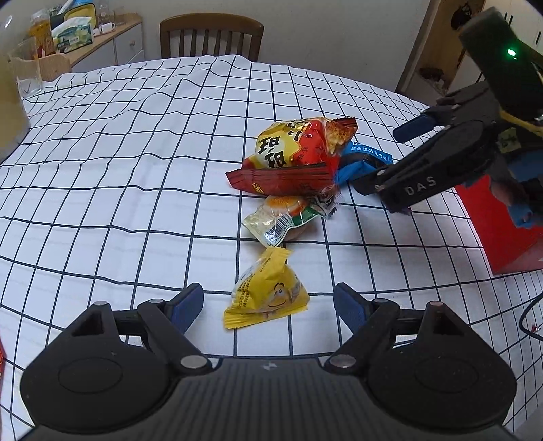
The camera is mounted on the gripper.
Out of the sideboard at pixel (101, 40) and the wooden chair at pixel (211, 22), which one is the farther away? the wooden chair
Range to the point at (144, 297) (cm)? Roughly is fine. 16 centimetres
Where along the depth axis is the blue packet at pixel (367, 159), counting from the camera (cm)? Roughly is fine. 23 centimetres
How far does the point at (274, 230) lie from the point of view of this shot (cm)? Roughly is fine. 18 centimetres
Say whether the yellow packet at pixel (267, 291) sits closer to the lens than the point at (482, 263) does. yes
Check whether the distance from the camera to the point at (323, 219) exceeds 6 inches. yes
